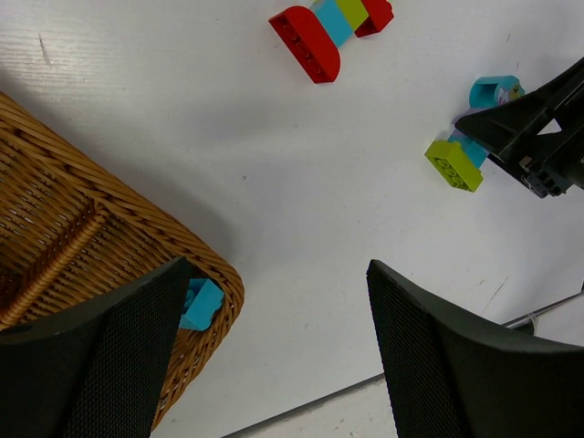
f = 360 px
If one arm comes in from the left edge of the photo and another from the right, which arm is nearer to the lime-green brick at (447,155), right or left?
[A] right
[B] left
A

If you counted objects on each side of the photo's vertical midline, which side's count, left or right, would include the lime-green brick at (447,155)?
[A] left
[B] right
B

